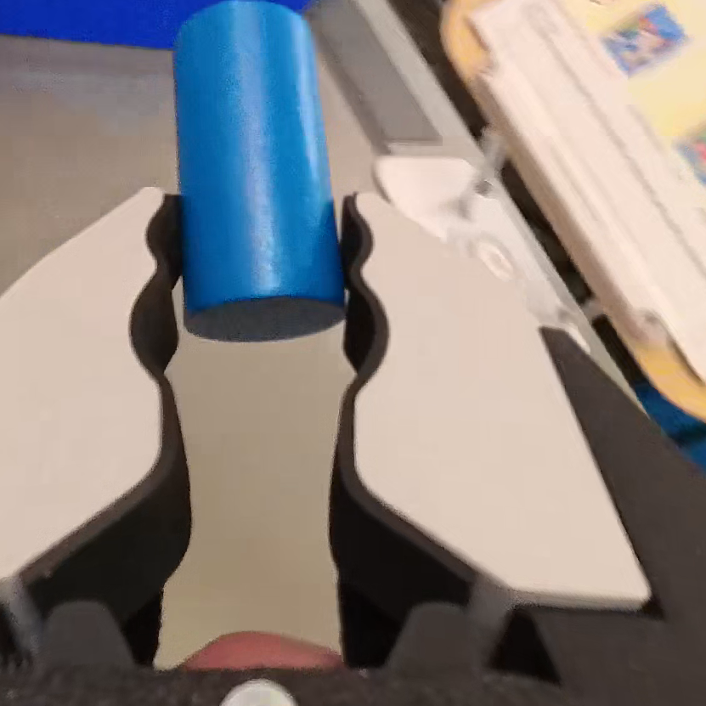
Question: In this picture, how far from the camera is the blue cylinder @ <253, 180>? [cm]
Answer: approx. 11.2 cm

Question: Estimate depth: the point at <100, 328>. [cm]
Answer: approx. 8.9 cm

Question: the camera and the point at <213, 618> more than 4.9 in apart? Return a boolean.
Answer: true

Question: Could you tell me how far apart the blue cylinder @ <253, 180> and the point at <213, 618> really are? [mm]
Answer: approx. 250 mm

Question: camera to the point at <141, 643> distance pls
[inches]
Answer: approx. 11.2 in

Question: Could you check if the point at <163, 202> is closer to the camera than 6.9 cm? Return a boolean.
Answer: false

